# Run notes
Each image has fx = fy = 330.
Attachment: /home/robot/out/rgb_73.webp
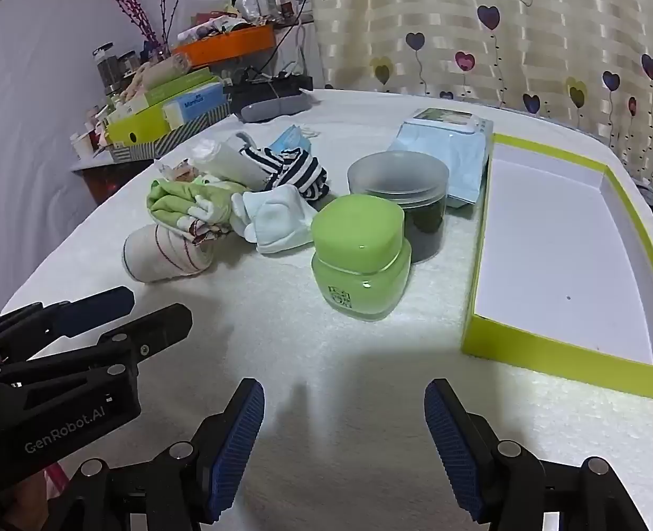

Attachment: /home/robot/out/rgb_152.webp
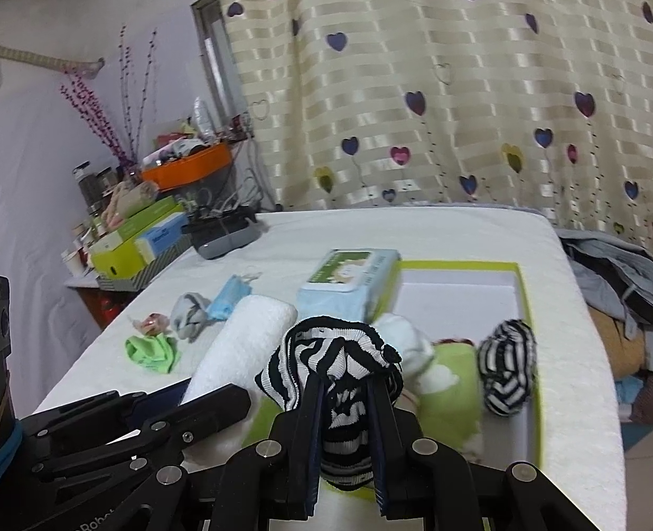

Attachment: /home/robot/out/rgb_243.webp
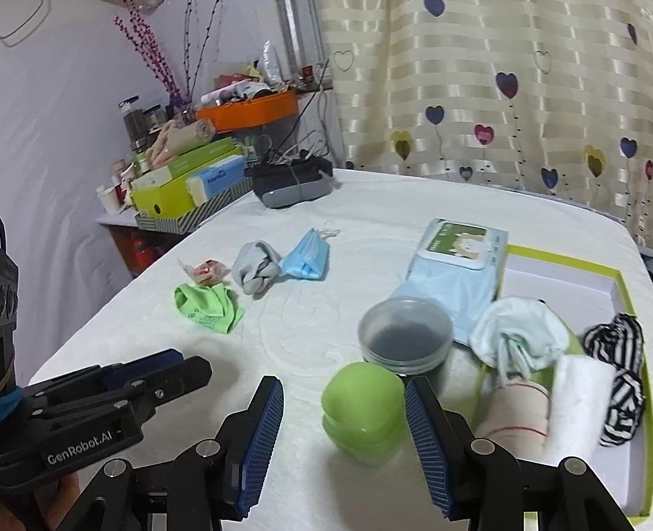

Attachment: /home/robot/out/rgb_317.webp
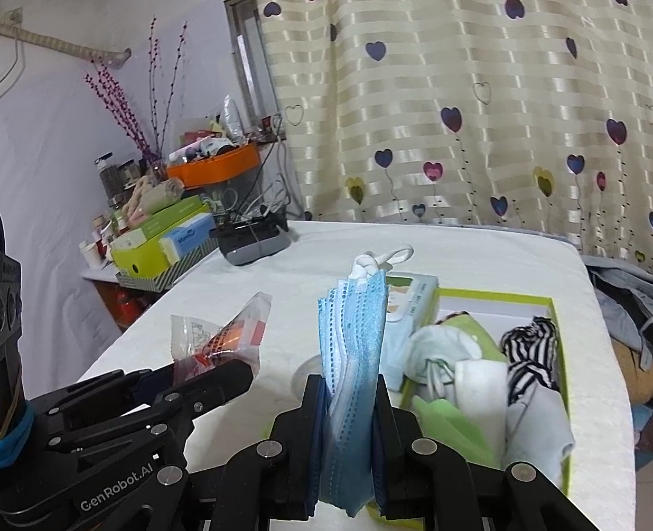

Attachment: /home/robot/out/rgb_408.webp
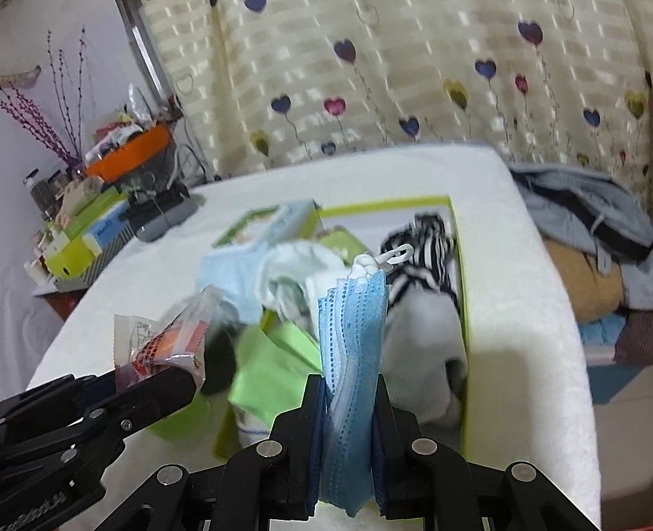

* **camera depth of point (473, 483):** 62 millimetres.
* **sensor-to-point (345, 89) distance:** 686 millimetres.
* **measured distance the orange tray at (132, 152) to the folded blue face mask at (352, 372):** 956 millimetres.
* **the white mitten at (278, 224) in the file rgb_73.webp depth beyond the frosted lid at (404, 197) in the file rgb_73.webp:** 30 millimetres.
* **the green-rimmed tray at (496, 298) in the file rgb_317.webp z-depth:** 360 millimetres.
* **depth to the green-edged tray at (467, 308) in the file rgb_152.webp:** 344 millimetres.
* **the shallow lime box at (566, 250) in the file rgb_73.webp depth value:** 213 millimetres.
